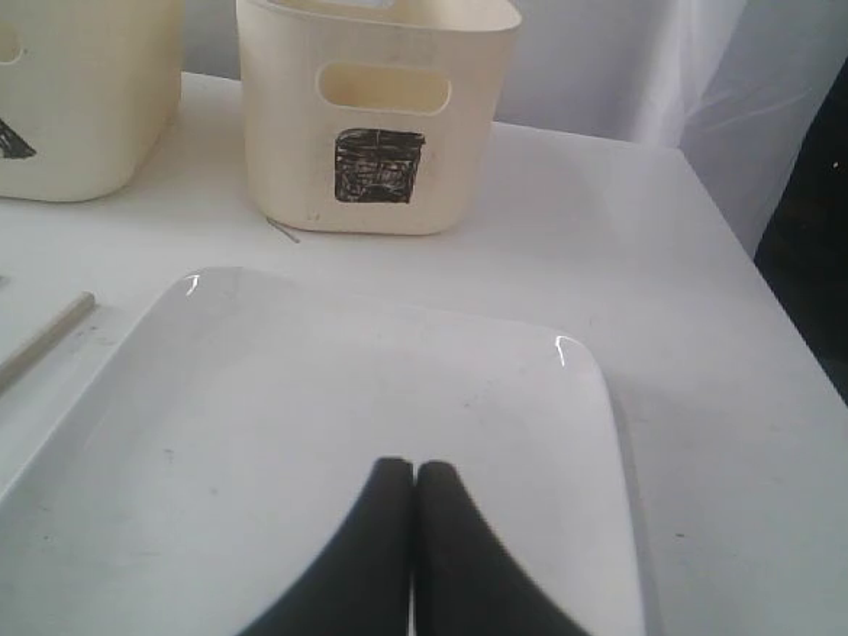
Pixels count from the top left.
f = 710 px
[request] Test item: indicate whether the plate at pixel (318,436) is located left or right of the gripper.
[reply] Easy: left.
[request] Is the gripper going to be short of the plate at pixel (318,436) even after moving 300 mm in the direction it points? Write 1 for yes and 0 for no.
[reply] 0
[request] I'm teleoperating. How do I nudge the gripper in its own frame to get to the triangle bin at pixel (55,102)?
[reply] About 209 mm to the left, 43 mm up and 348 mm forward.
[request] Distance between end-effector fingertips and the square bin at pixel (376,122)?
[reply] Around 353 mm to the square bin at pixel (376,122).
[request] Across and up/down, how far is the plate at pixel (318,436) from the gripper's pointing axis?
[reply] To line the gripper up with the plate at pixel (318,436) in its own frame, it should move 43 mm to the left and 99 mm down.
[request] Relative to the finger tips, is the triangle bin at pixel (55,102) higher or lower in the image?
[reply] The triangle bin at pixel (55,102) is higher in the image.
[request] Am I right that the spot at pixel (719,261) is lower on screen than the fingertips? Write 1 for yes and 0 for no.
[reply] 0.
